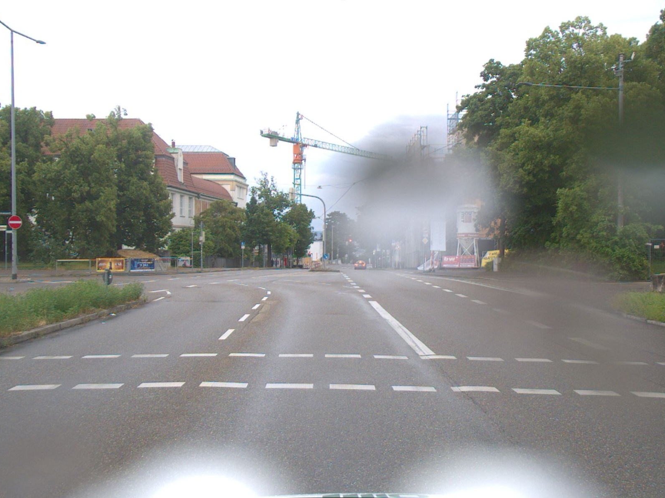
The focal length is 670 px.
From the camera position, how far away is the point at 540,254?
42.8m

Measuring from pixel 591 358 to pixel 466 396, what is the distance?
358 centimetres

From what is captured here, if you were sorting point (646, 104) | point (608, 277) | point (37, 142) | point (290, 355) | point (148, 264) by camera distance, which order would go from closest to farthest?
point (290, 355) → point (608, 277) → point (646, 104) → point (148, 264) → point (37, 142)

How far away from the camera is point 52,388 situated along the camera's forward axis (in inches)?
294

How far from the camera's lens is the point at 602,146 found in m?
36.4

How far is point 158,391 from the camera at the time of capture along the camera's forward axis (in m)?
7.24

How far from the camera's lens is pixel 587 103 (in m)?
38.7

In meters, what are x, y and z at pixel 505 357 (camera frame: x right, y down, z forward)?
(2.53, 1.51, 9.78)

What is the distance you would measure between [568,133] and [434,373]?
3196 centimetres

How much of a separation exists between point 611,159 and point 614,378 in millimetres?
31421

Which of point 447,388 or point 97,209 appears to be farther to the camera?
point 97,209

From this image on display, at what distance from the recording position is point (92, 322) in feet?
47.7

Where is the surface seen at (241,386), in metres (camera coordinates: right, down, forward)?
(-0.99, 1.43, 7.31)

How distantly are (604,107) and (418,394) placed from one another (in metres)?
38.5

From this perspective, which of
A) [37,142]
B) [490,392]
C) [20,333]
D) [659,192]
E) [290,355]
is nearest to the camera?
[490,392]

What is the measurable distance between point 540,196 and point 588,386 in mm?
32591

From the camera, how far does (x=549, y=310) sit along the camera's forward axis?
1807 centimetres

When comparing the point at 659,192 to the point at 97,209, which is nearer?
the point at 659,192

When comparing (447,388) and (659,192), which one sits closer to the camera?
(447,388)

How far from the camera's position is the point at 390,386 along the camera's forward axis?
301 inches

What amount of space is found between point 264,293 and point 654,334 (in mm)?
13315

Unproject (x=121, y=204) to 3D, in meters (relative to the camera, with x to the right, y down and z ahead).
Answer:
(-18.26, -3.64, 58.35)

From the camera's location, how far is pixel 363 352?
32.4 ft
